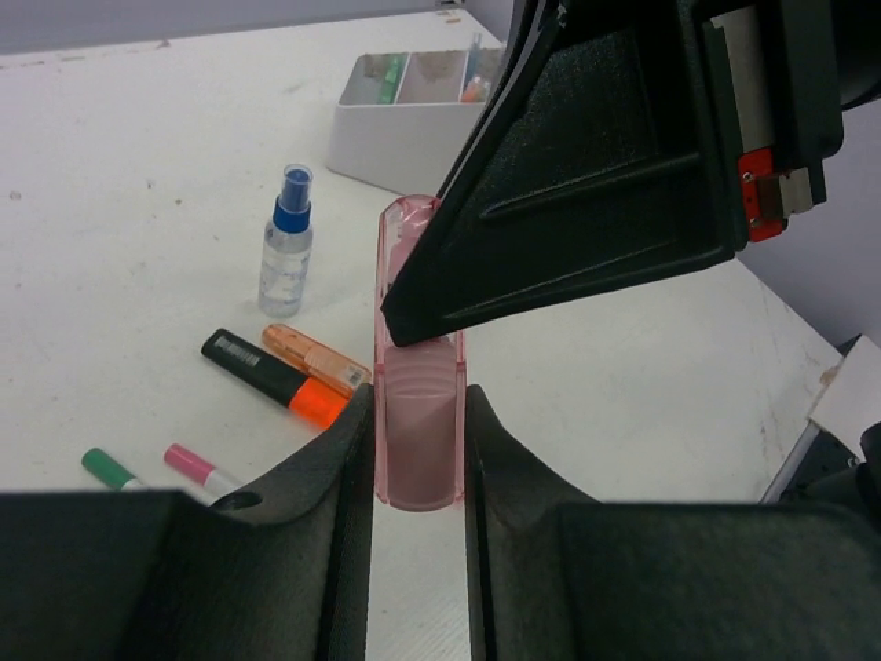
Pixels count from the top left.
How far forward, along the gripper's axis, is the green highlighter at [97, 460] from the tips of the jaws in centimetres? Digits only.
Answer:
7.2
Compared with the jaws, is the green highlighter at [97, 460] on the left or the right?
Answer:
left
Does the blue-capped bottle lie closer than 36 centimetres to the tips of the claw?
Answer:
yep
